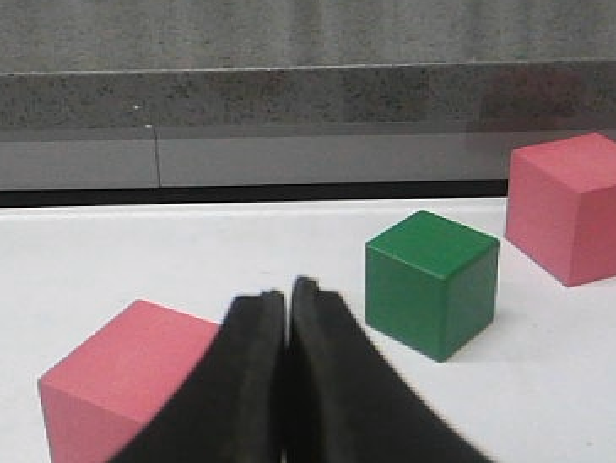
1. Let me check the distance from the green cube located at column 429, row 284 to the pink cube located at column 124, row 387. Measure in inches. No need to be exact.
approximately 6 in
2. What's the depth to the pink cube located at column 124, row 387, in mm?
approximately 309 mm
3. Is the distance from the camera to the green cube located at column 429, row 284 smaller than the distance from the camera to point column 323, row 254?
yes
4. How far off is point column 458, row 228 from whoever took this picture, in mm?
approximately 429 mm
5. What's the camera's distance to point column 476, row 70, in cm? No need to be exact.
approximately 51 cm
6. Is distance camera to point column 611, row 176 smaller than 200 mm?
no
